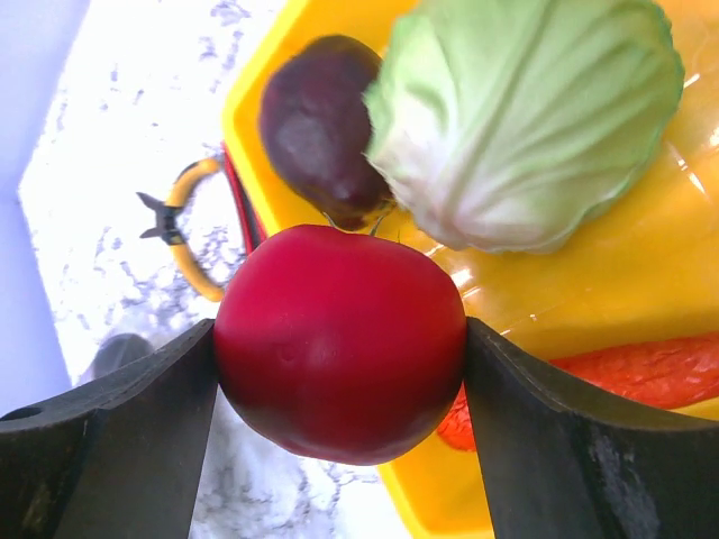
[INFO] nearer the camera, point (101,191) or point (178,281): Point (178,281).
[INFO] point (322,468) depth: 32 cm.
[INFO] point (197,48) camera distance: 35 cm.
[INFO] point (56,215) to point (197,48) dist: 41 cm.
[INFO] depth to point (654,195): 17 cm.
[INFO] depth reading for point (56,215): 61 cm.
